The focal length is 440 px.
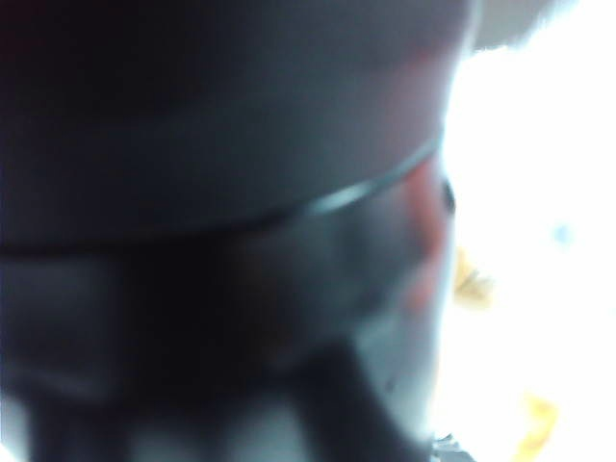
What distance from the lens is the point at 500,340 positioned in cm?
29.1

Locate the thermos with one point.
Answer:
(213, 116)

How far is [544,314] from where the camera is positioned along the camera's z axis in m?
0.269

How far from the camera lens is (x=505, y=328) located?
0.948 ft

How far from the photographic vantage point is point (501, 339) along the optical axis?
0.951ft

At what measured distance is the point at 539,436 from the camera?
0.779 ft

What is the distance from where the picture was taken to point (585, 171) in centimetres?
25.4

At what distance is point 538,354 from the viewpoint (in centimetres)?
26.9

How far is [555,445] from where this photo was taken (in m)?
0.239
